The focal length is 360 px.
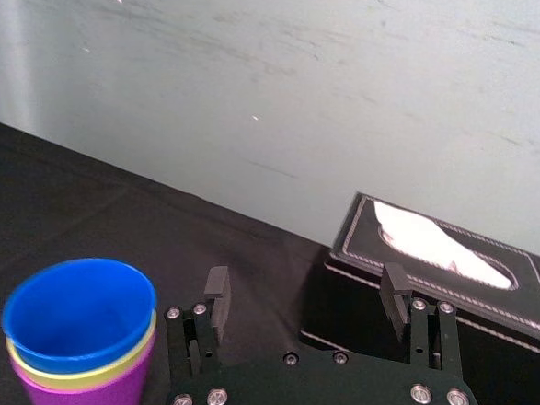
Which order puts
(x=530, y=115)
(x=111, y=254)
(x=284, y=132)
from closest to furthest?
(x=111, y=254) → (x=530, y=115) → (x=284, y=132)

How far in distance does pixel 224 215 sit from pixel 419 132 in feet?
1.169

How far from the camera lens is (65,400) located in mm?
160

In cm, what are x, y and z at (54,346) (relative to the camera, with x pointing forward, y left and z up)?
(20.1, 11.8, -7.9)

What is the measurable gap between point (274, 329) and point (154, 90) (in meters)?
0.603

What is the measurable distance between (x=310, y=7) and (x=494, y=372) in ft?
1.804

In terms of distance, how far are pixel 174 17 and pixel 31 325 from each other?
0.634m

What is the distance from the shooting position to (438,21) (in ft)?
1.699

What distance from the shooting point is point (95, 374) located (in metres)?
0.156

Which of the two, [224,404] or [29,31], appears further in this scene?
[29,31]

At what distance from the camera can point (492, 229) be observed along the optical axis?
1.988ft

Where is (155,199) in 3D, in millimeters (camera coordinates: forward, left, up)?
(455, 143, 4)

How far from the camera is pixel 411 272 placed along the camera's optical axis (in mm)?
261

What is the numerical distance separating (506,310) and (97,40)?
83.1 cm

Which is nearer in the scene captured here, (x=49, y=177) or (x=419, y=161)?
(x=49, y=177)

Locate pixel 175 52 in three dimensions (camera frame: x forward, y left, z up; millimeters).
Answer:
(699, 180, 285)

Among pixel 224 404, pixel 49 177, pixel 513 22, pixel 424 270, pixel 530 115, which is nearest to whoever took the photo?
pixel 224 404

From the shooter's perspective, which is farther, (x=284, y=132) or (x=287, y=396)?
(x=284, y=132)

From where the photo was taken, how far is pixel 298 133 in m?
0.668

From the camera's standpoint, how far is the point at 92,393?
161 millimetres

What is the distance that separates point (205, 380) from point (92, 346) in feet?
0.450

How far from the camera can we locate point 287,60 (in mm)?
623

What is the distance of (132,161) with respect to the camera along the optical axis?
84.9 cm
